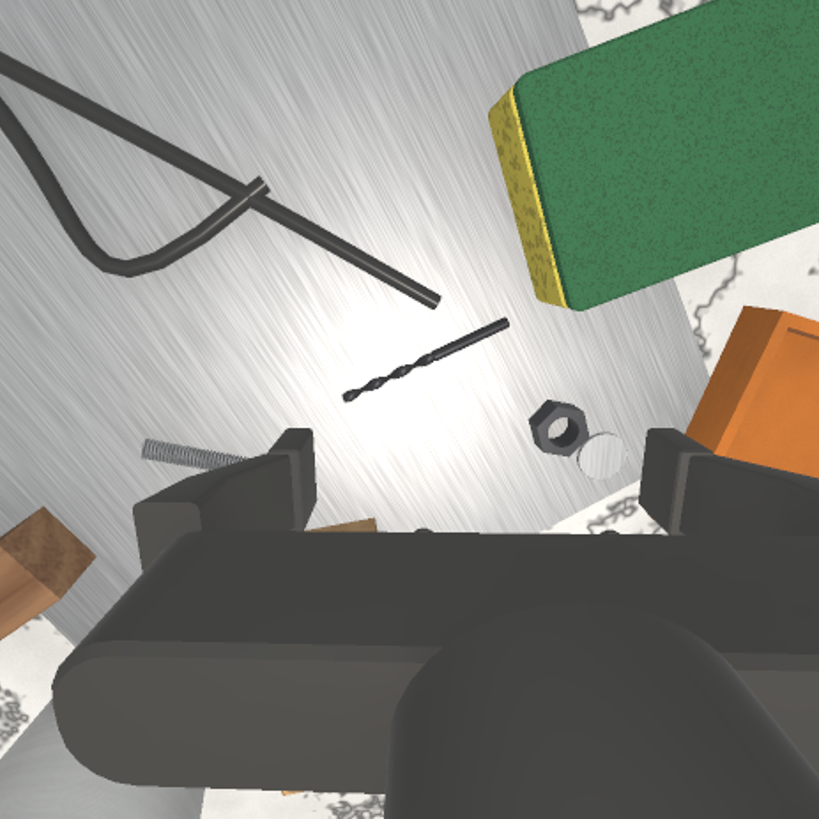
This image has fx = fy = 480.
Question: How far laterally do the gripper fingers have to travel to be aligned with the bolt? (Unit: cm) Return JSON. Use signs: + is left.
Answer: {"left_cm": 10.4}

Question: For the fingertips to meet the sponge at <701, 135>, what sideways, vertical and forward/back shift is required? (Unit: cm) Return JSON. Count left and up and forward as positive.
Answer: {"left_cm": -6.3, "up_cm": 9.6, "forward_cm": 2.0}

Question: Compute the x-y correction (gripper frame, no approach) needed to point the gripper at the drill bit. (Unit: cm) Return JSON. Use signs: + is left and up.
Answer: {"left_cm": 1.3, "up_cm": 2.5}

Question: sideways + vertical offset from gripper axis to the spot at pixel <697, 315>
(Unit: cm) Return JSON. Positive means left and up.
Answer: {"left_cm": -9.3, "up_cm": 4.0}

Question: What is the full left/right, up/down, forward/back move of the jaws toward the spot at pixel <174, 326>? (Unit: cm) Return JSON. Use signs: + is left and up and forward.
Answer: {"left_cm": 10.6, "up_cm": 3.8, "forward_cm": 3.5}

Question: sideways move needed to align with the nut? (Unit: cm) Return JSON. Count left as positive.
Answer: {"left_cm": -4.2}

Question: What is the lateral distance, with direction, from the gripper tips to the coin? (Unit: cm) Return JSON. Use signs: + is left.
Answer: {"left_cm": -6.0}

Question: how much further does the gripper need to advance to be level with the nut
(Unit: cm) Return JSON.
Answer: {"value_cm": 5.1}

